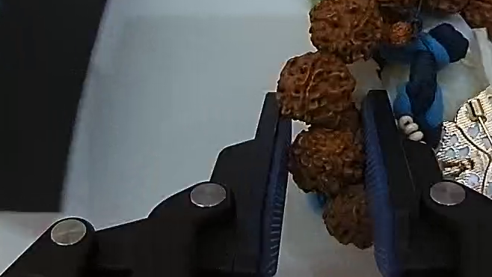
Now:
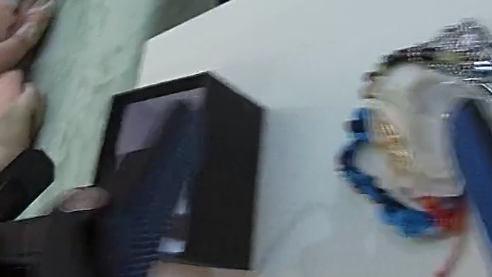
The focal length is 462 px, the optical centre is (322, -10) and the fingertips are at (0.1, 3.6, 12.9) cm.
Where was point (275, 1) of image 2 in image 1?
out of view
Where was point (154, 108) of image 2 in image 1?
out of view
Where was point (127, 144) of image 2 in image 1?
out of view
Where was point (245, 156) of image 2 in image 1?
[80, 18]
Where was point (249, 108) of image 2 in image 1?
out of view
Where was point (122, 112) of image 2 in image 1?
out of view
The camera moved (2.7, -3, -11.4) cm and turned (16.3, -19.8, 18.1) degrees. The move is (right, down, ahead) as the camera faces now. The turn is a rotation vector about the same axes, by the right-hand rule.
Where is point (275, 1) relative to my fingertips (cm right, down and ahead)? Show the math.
Same point in image 1: out of view, so can't triangulate
Estimated depth ≈ 37.2 cm
Right of the camera = (x - centre x) · depth / focal length = (275 - 322) · 37.2 / 462 = -3.8 cm
Down from the camera = (y - centre y) · depth / focal length = (1 - (-10)) · 37.2 / 462 = 0.9 cm
Offset = (right, down, depth) - fingertips = (-3.8, 0.9, 37.2) - (0.1, 3.6, 12.9) = (-3.9, -2.7, 24.3) cm
Is that point where the fingertips would close? no
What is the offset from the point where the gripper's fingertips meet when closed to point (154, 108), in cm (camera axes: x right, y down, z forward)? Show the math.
Same point in image 1: out of view, so can't triangulate
Estimated depth ≈ 32.1 cm
Right of the camera ≈ -12.5 cm
Down from the camera ≈ 8.8 cm
Offset = (right, down, depth) - fingertips = (-12.5, 8.8, 32.1) - (0.1, 3.6, 12.9) = (-12.6, 5.2, 19.2) cm
Is that point where the fingertips would close? no
